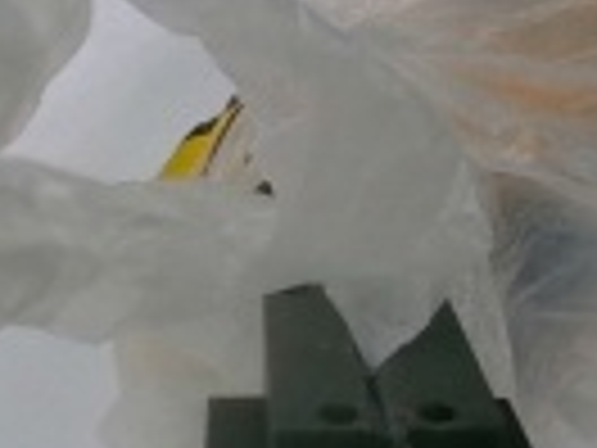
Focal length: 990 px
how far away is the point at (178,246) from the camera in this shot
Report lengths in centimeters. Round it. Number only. 12
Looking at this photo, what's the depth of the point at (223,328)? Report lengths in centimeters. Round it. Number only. 12
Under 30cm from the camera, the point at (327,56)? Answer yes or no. yes
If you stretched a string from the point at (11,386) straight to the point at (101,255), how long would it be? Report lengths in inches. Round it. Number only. 8
